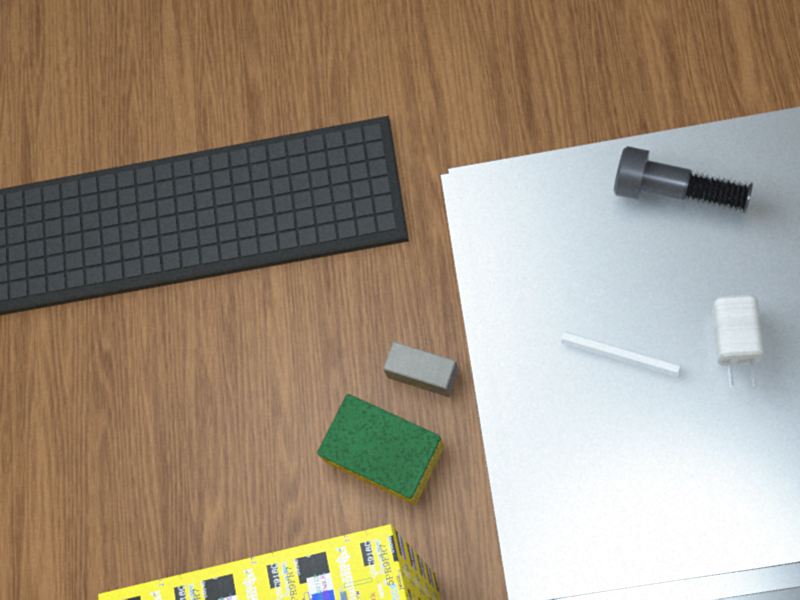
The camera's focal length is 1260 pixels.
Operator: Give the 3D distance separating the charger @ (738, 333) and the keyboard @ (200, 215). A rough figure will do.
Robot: ~2 feet
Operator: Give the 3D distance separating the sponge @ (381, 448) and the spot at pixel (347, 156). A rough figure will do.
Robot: ~1 foot
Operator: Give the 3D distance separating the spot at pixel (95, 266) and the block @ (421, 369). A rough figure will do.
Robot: ~1 foot
